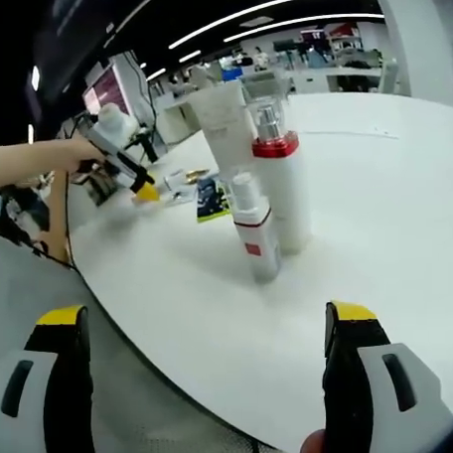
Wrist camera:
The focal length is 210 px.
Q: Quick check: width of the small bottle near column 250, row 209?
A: 3.1 centimetres
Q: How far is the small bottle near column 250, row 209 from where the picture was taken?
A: 16.6 centimetres
